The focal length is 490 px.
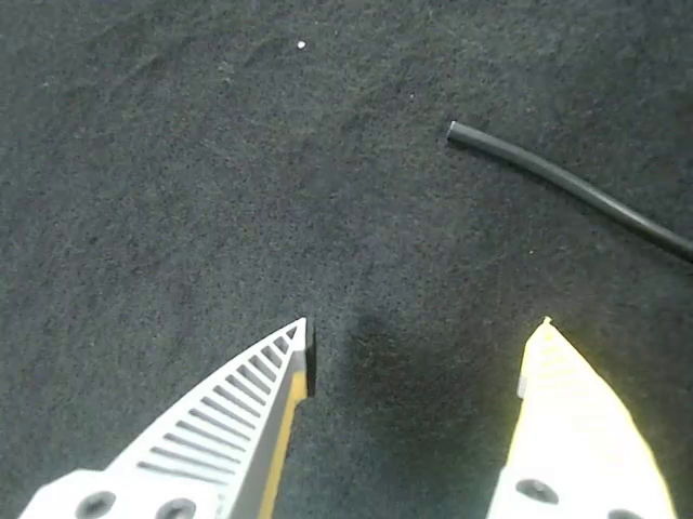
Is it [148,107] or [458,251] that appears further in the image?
[148,107]

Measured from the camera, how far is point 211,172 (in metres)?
0.153

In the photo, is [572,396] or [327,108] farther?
[327,108]

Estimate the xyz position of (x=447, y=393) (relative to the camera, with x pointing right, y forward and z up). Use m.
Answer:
(0.030, 0.132, -0.037)

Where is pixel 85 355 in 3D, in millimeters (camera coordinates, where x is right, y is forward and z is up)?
(-80, 159, -33)

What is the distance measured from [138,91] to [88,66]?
0.022 meters

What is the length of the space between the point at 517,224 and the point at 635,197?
0.029 meters

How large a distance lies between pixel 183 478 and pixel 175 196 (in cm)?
9.7

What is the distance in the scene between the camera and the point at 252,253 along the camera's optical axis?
0.487 ft

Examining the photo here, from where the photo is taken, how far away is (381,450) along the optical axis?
0.444 feet

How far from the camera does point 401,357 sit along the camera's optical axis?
13.6 cm

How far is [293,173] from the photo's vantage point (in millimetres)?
147

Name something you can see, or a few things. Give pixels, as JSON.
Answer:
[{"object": "black cord", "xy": [569, 182]}]

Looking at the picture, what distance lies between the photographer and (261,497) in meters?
0.088

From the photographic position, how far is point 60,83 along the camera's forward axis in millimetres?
169

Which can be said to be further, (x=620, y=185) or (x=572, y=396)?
(x=620, y=185)

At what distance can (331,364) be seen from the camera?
140mm

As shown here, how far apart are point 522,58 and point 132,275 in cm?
13.2
